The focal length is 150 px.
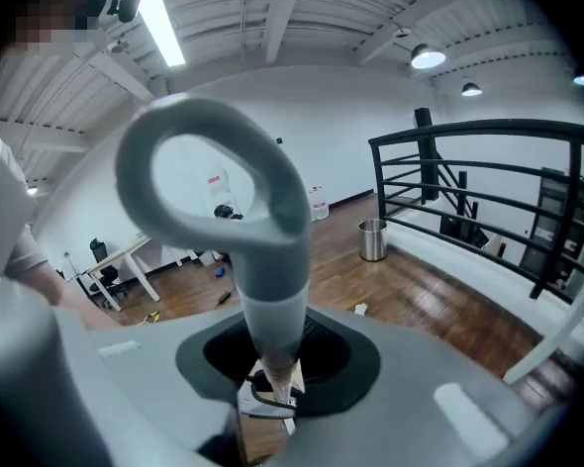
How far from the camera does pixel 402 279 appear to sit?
94.7 centimetres

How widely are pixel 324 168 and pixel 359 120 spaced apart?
1227mm

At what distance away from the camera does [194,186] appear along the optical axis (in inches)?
75.52

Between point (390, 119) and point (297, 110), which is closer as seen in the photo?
point (297, 110)

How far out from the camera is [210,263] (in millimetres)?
1985

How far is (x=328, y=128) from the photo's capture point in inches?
84.88

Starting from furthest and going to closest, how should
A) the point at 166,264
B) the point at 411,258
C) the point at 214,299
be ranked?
1. the point at 166,264
2. the point at 214,299
3. the point at 411,258

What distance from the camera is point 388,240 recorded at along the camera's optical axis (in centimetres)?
136.3

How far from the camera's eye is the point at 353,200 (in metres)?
2.773

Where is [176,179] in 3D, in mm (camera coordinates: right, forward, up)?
(-1722, 1796, 797)

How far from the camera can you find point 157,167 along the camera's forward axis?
5.304ft

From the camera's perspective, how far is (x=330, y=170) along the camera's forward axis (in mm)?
2436

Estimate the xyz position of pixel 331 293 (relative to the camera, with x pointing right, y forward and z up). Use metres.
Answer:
(0.291, 1.061, -0.444)

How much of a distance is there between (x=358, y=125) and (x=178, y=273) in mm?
3992

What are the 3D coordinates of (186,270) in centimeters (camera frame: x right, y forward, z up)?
(-161.0, 197.0, -59.2)

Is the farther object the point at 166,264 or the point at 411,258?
the point at 166,264

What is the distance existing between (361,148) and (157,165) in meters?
3.471

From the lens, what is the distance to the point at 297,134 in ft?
6.844

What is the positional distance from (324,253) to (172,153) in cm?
249.4

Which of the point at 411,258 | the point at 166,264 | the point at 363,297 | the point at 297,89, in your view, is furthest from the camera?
the point at 166,264

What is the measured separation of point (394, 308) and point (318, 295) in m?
0.526

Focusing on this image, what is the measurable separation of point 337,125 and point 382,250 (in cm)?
223.3

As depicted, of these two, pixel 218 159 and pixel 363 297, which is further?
pixel 218 159
